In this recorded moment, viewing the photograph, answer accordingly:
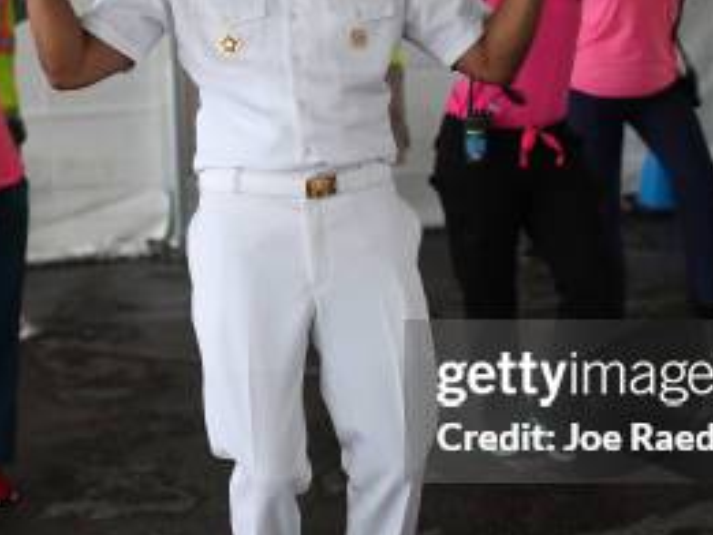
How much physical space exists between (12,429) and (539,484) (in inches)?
61.9

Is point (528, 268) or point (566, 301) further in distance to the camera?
point (528, 268)

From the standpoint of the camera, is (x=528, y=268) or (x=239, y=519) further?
(x=528, y=268)

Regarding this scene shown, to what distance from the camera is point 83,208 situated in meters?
8.75

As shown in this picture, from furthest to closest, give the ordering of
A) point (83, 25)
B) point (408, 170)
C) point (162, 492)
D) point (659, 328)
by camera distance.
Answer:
1. point (408, 170)
2. point (659, 328)
3. point (162, 492)
4. point (83, 25)

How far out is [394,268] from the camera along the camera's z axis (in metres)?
2.99

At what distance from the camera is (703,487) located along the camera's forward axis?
4.48 metres

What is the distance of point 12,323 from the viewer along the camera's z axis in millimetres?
4428

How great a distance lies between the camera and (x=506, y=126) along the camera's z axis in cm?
451

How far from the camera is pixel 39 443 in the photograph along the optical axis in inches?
203

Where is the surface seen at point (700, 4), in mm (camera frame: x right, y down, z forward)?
(2093, -1609, 9430)

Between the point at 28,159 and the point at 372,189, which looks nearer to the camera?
the point at 372,189

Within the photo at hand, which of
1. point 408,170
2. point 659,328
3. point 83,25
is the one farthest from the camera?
point 408,170

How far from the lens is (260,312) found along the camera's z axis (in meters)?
2.94

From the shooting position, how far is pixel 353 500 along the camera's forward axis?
3.15 meters

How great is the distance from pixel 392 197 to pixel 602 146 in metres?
3.01

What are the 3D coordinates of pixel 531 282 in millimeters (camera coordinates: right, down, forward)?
(836, 70, 7424)

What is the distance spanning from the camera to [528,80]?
4.44 metres

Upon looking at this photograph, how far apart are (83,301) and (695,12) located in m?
4.26

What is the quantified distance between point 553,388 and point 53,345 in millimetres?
2578

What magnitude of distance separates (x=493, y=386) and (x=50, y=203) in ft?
14.1

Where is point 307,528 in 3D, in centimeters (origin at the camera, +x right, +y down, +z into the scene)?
(-14, 72, 426)

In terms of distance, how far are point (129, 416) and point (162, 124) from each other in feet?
11.9
